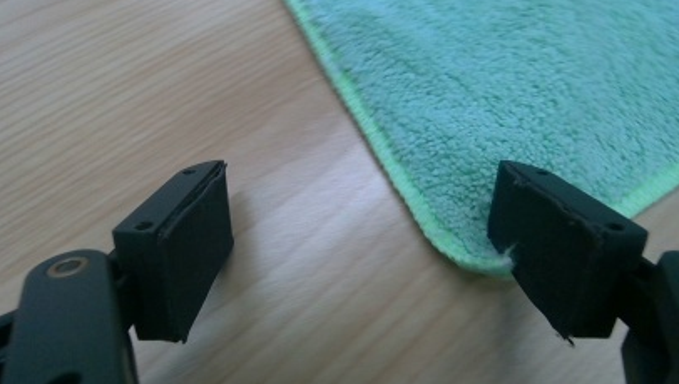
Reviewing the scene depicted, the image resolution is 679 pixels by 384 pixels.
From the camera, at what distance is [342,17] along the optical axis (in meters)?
0.131

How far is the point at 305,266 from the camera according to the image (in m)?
0.102

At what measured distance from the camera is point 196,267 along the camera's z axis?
0.074m

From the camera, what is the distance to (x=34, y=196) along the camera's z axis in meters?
0.106

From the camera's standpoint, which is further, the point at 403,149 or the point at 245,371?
the point at 403,149

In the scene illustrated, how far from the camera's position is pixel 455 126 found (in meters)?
0.113

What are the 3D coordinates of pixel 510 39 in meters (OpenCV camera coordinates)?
(0.056, -0.050, 0.118)

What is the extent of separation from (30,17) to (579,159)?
0.187m

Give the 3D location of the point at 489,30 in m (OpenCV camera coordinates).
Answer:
(0.049, -0.053, 0.119)

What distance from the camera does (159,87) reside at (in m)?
0.119

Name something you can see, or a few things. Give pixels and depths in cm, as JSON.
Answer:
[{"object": "green cloth", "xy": [519, 96], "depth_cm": 11.1}]

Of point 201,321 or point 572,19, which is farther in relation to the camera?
point 572,19

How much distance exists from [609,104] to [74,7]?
19.1 centimetres

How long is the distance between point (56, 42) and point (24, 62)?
1.2 cm

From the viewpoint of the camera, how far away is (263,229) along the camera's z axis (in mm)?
105

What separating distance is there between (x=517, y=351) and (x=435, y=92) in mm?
81

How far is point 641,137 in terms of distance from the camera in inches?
4.61
